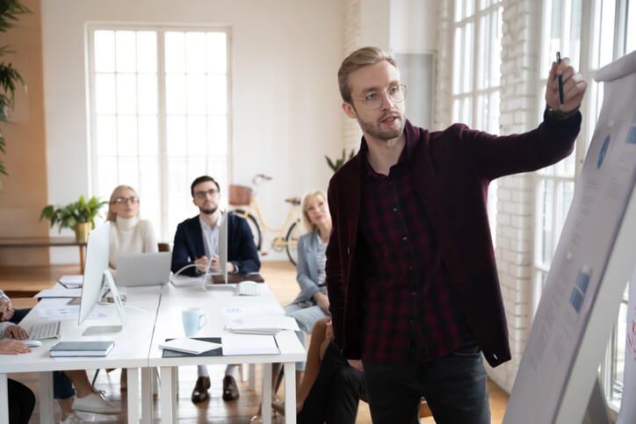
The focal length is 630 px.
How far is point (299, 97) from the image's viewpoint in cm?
807

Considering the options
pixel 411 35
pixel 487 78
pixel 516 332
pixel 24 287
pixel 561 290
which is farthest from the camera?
pixel 24 287

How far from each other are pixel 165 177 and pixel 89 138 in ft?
3.43

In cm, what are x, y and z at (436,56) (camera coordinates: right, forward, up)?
(97, 514, 128)

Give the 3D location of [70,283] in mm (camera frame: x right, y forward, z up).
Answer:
(-1405, 3562, -404)

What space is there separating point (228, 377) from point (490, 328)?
2.36 metres

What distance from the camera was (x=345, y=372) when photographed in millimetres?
2531

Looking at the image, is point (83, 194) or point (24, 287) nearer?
point (24, 287)

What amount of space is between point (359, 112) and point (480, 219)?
1.39 ft

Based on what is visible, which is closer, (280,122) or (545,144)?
(545,144)

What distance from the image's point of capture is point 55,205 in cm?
775

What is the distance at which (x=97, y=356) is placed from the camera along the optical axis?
7.16 feet

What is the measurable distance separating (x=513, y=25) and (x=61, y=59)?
5912mm

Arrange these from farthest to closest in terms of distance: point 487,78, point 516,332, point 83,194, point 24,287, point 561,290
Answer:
point 83,194 > point 24,287 > point 487,78 > point 516,332 > point 561,290

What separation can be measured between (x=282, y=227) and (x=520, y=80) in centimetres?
515

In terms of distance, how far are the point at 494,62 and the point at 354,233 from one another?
2753mm

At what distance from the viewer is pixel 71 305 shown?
3.04 meters

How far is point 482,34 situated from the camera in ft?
14.0

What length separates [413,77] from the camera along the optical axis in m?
5.37

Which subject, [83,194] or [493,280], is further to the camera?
[83,194]

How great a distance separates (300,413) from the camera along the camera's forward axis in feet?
8.20

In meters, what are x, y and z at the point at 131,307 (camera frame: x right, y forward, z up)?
(-0.88, 2.96, -0.45)

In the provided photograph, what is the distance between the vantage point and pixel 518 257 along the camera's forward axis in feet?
11.6
